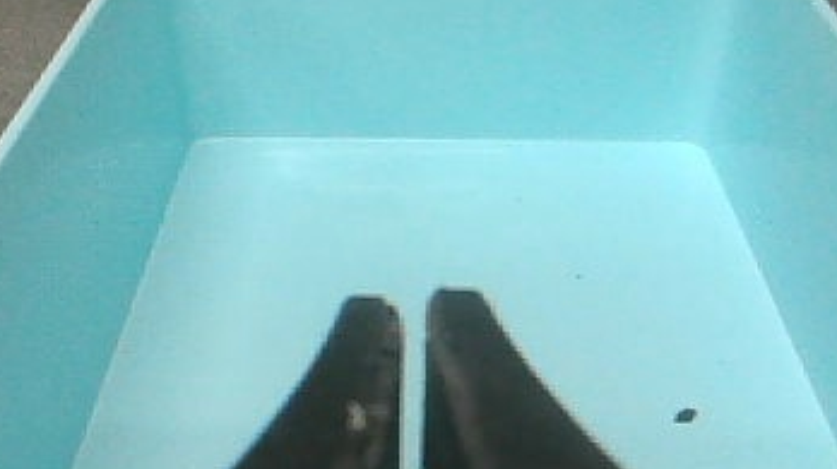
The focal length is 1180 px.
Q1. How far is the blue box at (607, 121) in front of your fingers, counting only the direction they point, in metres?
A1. Around 0.360 m

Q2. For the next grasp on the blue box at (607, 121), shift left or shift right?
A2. Right

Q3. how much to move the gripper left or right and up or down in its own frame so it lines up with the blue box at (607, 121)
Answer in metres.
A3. Right by 0.088 m and down by 0.110 m

